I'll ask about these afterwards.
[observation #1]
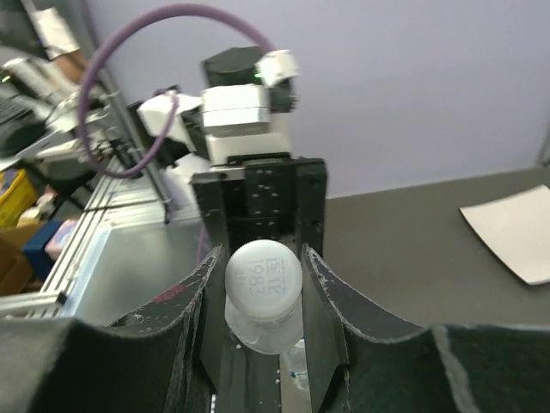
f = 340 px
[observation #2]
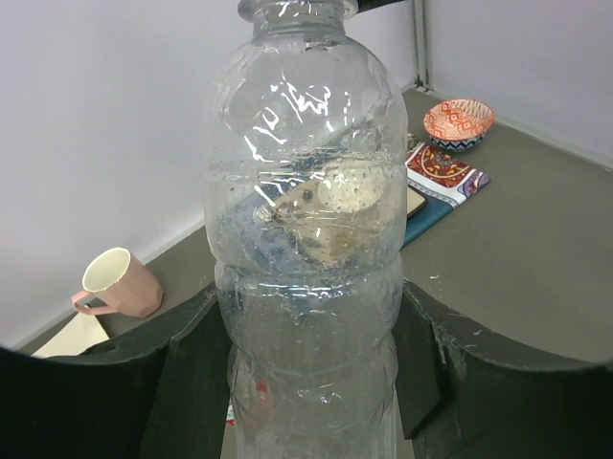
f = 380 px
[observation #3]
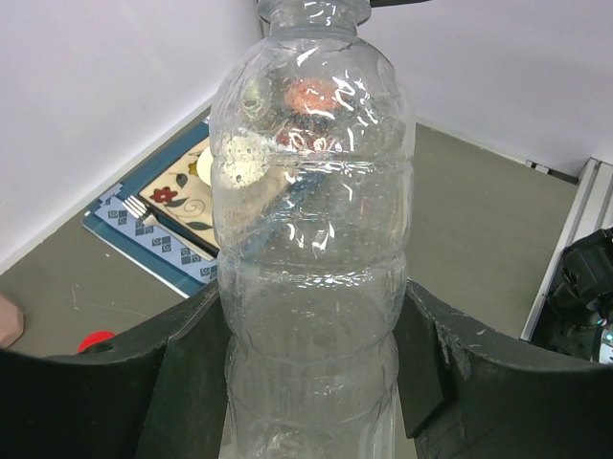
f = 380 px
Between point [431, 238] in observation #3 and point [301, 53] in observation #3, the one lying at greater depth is point [431, 238] in observation #3.
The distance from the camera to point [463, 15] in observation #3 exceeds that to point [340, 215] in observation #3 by 0.52 meters.
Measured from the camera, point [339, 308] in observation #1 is 0.08 meters away.
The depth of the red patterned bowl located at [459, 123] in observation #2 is 0.69 meters.
